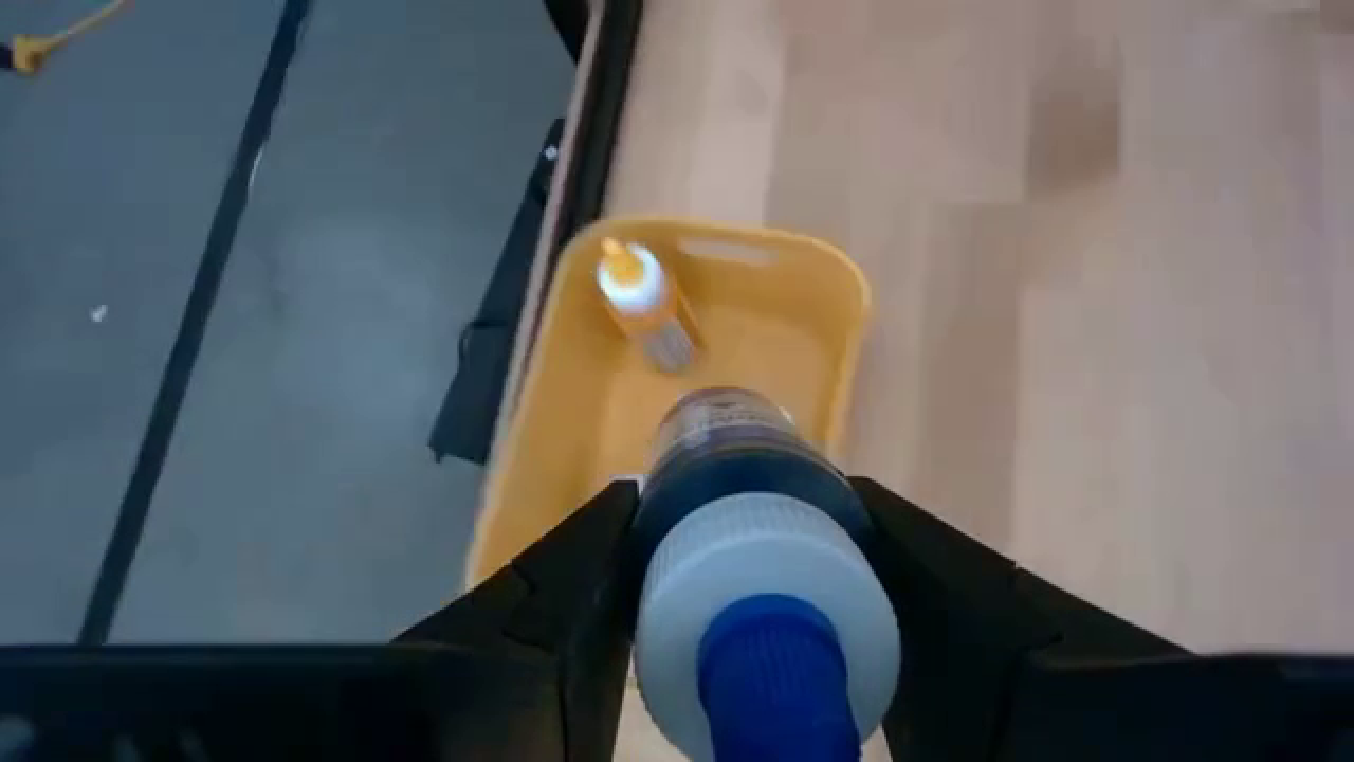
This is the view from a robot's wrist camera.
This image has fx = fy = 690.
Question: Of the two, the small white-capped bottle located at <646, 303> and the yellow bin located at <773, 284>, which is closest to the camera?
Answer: The small white-capped bottle.

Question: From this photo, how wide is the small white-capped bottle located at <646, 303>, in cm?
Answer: 3.1 centimeters.

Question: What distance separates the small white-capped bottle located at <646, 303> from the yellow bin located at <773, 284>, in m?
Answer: 0.078 meters.

